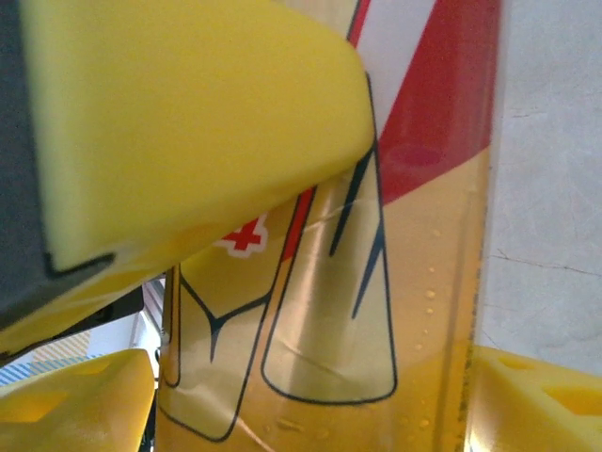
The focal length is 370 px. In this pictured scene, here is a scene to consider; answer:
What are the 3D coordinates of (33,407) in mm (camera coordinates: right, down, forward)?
(-51, 35, 71)

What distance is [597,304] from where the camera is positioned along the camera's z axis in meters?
0.172

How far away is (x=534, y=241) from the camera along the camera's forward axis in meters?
0.195

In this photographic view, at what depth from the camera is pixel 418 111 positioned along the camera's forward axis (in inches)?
3.00

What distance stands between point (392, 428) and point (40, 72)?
0.253 ft

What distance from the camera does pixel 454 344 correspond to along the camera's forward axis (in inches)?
2.95

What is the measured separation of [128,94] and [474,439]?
0.097m

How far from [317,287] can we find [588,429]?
4.7 cm

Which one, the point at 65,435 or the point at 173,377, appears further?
the point at 173,377

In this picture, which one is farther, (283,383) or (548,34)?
(548,34)

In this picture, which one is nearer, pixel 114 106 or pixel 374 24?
pixel 114 106

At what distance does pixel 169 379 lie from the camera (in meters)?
0.081

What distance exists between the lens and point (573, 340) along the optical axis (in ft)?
0.585

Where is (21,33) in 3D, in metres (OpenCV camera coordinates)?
(-0.025, -0.017, 0.033)

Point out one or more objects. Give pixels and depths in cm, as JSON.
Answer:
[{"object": "amber bottle", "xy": [376, 312], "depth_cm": 7.2}]

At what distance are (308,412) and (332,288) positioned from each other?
0.024 metres

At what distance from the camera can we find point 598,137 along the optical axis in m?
0.178

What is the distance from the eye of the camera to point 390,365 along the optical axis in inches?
2.84
